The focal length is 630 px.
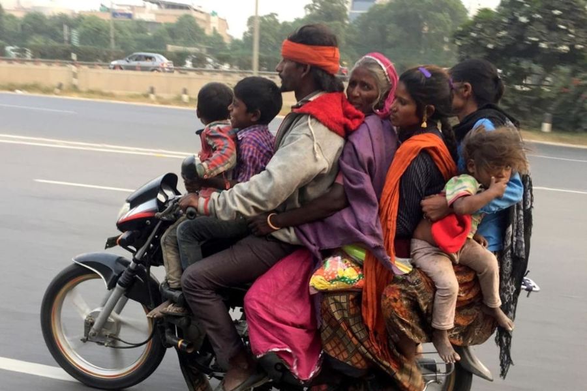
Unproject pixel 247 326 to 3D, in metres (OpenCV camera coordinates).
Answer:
(-0.20, 0.57, 2.73)

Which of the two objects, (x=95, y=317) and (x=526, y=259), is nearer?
(x=526, y=259)

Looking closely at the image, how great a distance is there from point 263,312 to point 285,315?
0.09m

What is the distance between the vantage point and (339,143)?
244 cm

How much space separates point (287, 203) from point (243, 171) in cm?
25

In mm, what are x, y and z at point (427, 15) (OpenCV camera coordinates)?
(9213, -12351, 43438)

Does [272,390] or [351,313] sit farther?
[272,390]

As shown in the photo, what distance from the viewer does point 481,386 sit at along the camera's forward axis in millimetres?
3371

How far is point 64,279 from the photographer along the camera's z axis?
10.5 feet

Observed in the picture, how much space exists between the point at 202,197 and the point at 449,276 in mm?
1022

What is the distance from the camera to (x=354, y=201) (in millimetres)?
2428

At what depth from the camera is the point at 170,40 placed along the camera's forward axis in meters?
59.8

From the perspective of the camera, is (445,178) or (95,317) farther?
(95,317)

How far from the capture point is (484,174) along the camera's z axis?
91.5 inches

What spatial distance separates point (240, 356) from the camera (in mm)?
2740

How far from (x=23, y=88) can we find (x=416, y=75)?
25.7m

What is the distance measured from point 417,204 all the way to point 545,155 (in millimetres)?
10864

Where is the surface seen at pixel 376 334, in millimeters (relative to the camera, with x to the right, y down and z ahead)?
(337, 569, 2582)

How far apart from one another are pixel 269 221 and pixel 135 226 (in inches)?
28.8

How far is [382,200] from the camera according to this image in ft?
7.97

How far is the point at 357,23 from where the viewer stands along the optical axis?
46656 mm
